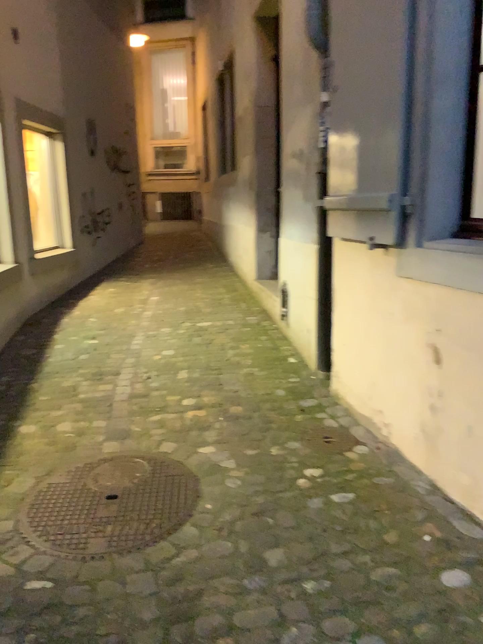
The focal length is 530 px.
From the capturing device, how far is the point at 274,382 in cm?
322

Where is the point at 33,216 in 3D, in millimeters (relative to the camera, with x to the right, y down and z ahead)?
(-1738, -824, 4473)

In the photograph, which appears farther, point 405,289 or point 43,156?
point 43,156

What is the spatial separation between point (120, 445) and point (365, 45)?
2114mm

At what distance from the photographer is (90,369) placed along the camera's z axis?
3459 millimetres

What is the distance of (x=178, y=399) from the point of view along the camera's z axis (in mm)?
3039

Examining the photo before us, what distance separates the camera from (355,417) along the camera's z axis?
2791 mm

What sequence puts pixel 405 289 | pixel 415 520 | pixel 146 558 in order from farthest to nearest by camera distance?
pixel 405 289
pixel 415 520
pixel 146 558

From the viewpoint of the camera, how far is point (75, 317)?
452 centimetres

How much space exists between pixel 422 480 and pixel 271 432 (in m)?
0.76

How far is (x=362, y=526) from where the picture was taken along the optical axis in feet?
6.38

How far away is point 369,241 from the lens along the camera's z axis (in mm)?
2414

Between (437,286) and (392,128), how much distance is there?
674 millimetres

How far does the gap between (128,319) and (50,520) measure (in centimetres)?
255

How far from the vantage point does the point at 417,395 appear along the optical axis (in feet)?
7.44

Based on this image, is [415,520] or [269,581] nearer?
[269,581]

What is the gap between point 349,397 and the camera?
2.86m

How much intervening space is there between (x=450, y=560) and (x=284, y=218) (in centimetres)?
240

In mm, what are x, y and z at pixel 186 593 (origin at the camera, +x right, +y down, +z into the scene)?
(-168, 864, 1658)

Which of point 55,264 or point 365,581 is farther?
point 55,264

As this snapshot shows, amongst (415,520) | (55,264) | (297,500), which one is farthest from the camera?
(55,264)

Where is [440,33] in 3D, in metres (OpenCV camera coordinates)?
(0.75, -1.06, 2.00)

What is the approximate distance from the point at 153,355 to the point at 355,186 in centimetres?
187
